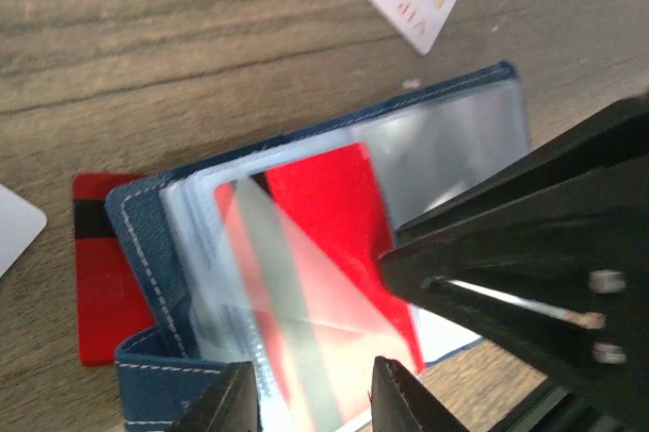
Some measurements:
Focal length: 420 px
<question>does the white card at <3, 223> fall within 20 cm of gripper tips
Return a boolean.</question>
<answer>true</answer>
